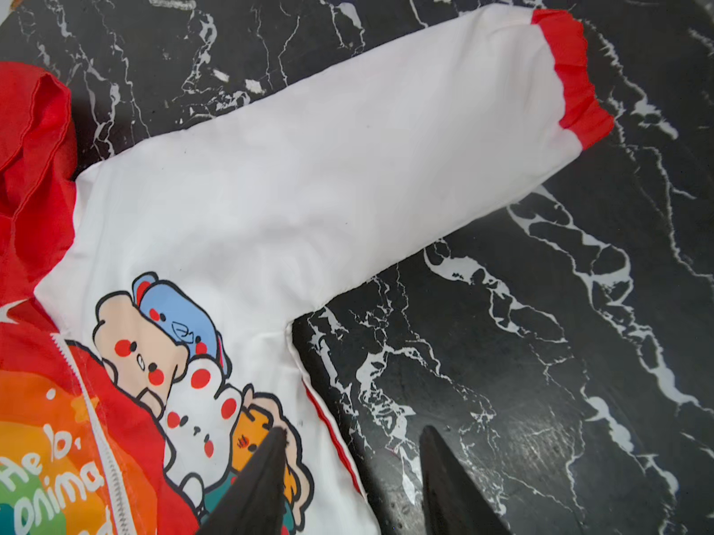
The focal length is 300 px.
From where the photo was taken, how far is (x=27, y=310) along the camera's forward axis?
24.2cm

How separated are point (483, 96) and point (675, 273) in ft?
0.444

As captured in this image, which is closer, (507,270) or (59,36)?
(507,270)

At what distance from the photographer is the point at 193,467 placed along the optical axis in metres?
0.202

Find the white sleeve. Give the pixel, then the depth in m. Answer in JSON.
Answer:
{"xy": [378, 139], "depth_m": 0.201}

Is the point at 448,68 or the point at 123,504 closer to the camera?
the point at 448,68

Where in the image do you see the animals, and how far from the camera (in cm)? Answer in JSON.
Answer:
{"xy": [159, 352], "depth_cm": 21.4}

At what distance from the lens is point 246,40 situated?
24.2 cm

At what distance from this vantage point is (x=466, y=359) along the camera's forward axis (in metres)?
0.177

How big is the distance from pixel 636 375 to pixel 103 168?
37.4cm

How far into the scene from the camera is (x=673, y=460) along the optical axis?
14.9 centimetres

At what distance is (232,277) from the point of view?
19.6cm

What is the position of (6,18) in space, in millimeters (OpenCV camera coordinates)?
(-396, -262, 335)

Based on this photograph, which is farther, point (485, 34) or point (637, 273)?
point (485, 34)

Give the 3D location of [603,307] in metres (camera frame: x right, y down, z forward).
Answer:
(0.132, 0.020, 0.162)

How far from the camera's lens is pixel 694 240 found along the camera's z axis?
155 millimetres

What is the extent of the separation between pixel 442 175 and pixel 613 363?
0.132 m

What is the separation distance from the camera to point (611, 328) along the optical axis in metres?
0.161

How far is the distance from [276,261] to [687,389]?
8.99 inches
